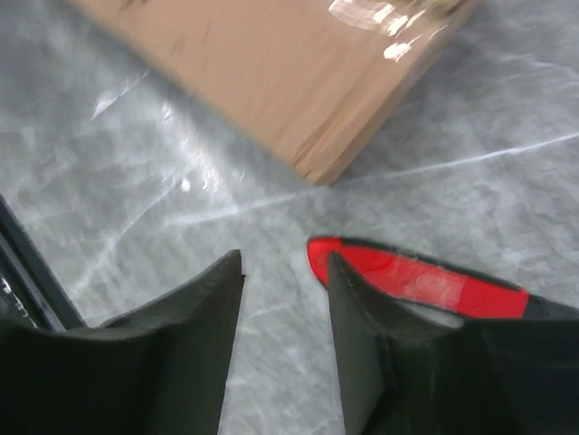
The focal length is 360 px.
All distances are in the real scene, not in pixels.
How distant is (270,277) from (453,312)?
0.123 meters

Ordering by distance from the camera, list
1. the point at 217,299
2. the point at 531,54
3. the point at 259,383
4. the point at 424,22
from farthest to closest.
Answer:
1. the point at 259,383
2. the point at 531,54
3. the point at 424,22
4. the point at 217,299

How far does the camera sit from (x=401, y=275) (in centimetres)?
22.2

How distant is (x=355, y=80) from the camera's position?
0.451 ft

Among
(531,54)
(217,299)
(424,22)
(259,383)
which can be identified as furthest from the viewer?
(259,383)

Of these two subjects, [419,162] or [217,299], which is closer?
[217,299]

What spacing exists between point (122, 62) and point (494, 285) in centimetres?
29.7

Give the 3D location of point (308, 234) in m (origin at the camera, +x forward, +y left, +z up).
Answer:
(0.249, -0.008, -0.013)

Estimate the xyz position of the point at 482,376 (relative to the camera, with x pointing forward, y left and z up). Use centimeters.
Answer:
(3.6, -1.9, -1.7)

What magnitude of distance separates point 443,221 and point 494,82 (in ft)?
0.309

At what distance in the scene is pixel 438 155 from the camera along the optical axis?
23.4cm

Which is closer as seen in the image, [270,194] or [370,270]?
[370,270]

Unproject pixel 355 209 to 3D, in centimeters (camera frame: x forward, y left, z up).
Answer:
(24.3, -4.0, 0.4)

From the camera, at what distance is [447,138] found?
232mm

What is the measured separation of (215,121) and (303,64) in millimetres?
126

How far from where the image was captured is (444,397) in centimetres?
4.5

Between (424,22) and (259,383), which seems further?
(259,383)

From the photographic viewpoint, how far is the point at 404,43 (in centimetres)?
13.4

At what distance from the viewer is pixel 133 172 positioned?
263 mm

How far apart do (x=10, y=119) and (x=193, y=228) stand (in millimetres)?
170

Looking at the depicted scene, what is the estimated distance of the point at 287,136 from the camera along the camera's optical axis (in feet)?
0.470

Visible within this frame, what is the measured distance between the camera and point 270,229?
252mm

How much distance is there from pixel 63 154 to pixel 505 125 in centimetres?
31.6
